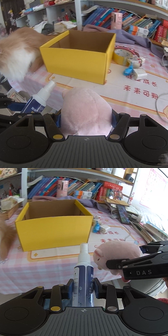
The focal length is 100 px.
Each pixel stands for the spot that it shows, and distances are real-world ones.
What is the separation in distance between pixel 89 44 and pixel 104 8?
1.512 feet

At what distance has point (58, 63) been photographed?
0.33m

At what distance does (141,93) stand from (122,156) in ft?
0.99

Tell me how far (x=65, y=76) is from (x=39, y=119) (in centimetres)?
28.8

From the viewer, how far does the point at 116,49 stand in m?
0.41

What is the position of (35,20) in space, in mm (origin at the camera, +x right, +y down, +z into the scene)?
(-695, -900, 1026)

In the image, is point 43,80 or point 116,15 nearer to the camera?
point 43,80

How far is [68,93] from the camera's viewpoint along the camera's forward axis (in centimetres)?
12.6

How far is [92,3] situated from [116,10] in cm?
35.3

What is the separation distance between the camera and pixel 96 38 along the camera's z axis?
0.41m

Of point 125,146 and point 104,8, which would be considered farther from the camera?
point 104,8

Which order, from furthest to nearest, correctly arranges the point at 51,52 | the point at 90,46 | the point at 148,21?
the point at 148,21
the point at 90,46
the point at 51,52

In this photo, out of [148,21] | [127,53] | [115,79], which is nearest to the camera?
[115,79]

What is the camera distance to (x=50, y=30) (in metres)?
0.78

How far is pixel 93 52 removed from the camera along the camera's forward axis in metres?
0.24

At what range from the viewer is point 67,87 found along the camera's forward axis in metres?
0.32

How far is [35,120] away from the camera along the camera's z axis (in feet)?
0.26

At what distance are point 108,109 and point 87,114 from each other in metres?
0.03

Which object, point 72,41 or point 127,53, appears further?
point 72,41

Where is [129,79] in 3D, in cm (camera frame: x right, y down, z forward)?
(17.2, -1.8, 33.2)

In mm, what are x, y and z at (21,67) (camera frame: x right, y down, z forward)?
(-265, -70, 339)

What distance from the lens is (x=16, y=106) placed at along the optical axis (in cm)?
14.8

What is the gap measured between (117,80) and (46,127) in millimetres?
311
